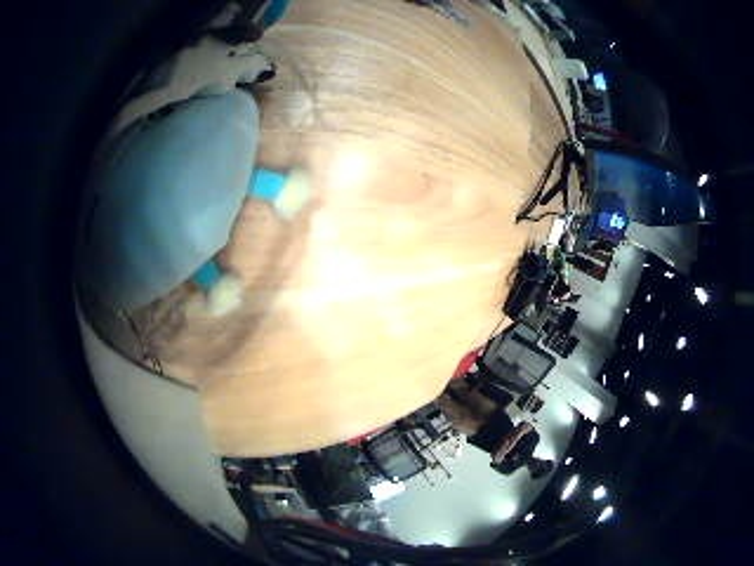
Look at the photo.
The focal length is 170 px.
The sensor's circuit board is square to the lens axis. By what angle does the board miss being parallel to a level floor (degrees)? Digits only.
39
